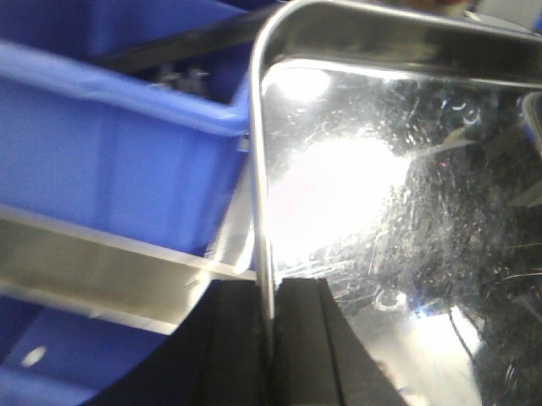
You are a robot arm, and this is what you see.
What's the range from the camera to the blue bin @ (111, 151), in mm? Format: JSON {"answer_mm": 355}
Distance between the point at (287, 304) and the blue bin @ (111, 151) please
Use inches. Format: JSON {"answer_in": 11.7}
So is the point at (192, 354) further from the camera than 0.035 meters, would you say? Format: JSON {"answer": true}
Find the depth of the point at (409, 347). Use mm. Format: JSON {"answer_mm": 181}
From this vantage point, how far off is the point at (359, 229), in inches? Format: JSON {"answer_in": 7.1}
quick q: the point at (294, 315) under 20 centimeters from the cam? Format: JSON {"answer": true}
